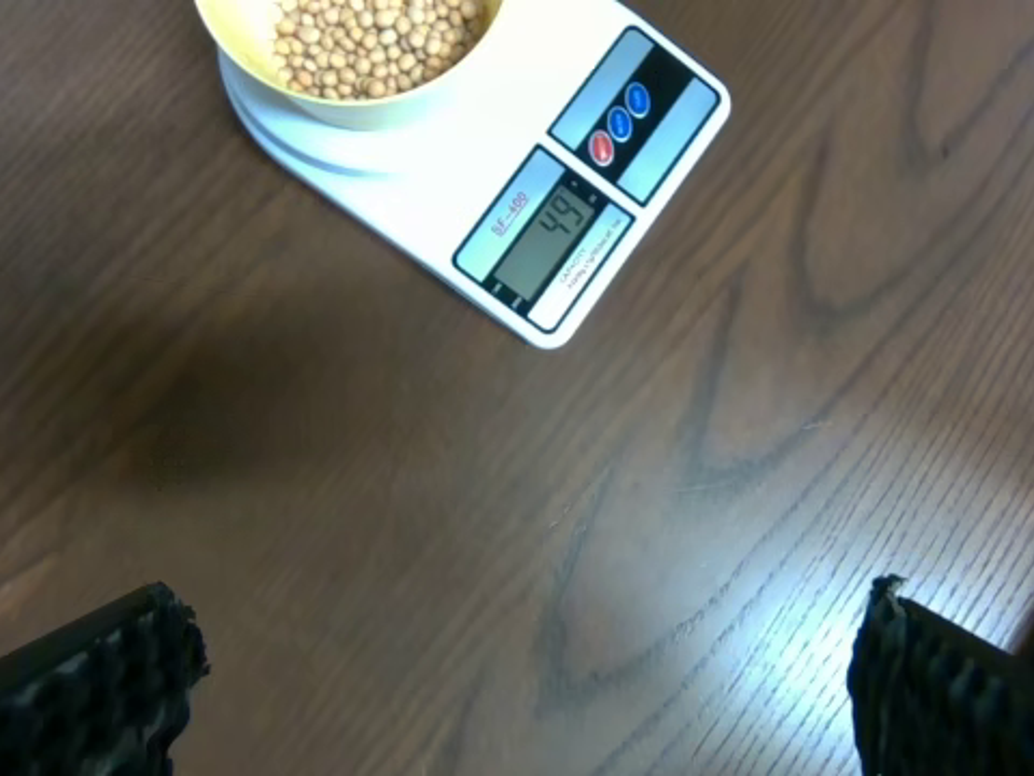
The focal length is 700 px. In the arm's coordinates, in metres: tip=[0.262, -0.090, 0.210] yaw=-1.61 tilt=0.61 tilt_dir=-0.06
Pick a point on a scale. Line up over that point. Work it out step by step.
Scale: pixel (518, 186)
Going straight down, the gripper lands at: (519, 539)
Error right in the image ≈ -0.003 m
Error up in the image ≈ 0.154 m
Image right, in the arm's axes = (cos(yaw), sin(yaw)) = (cos(-1.61), sin(-1.61)) = (-0.039, -0.999)
Image up, in the arm's axes = (-sin(yaw), cos(yaw)) = (0.999, -0.039)
Move = error right × image right + error up × image up = -0.003 × (-0.039, -0.999) + 0.154 × (0.999, -0.039) = (0.154, -0.003) m
Goal = tip + move = (0.262, -0.090) + (0.154, -0.003) = (0.416, -0.093) m
Distance to move = √(0.154² + (-0.003)²) = 0.154 m
Already lined up (within 0.02 m)? 0.154 ≥ 0.02, so no
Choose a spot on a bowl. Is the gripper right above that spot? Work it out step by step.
Bowl: pixel (240, 44)
Going straight down, the gripper lands at: (519, 539)
Error right in the image ≈ -0.108 m
Error up in the image ≈ 0.185 m
Image right, in the arm's axes = (cos(yaw), sin(yaw)) = (cos(-1.61), sin(-1.61)) = (-0.039, -0.999)
Image up, in the arm's axes = (-sin(yaw), cos(yaw)) = (0.999, -0.039)
Move = error right × image right + error up × image up = -0.108 × (-0.039, -0.999) + 0.185 × (0.999, -0.039) = (0.189, 0.101) m
Goal = tip + move = (0.262, -0.090) + (0.189, 0.101) = (0.451, 0.011) m
Distance to move = √(0.189² + 0.101²) = 0.214 m
Lined up (within 0.02 m)? 0.214 ≥ 0.02, so no
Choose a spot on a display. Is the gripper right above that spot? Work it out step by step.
Display: pixel (561, 223)
Going straight down, the gripper lands at: (519, 539)
Error right in the image ≈ 0.016 m
Error up in the image ≈ 0.140 m
Image right, in the arm's axes = (cos(yaw), sin(yaw)) = (cos(-1.61), sin(-1.61)) = (-0.039, -0.999)
Image up, in the arm's axes = (-sin(yaw), cos(yaw)) = (0.999, -0.039)
Move = error right × image right + error up × image up = 0.016 × (-0.039, -0.999) + 0.140 × (0.999, -0.039) = (0.139, -0.021) m
Goal = tip + move = (0.262, -0.090) + (0.139, -0.021) = (0.401, -0.111) m
Distance to move = √(0.139² + (-0.021)²) = 0.141 m
Lined up (within 0.02 m)? 0.141 ≥ 0.02, so no
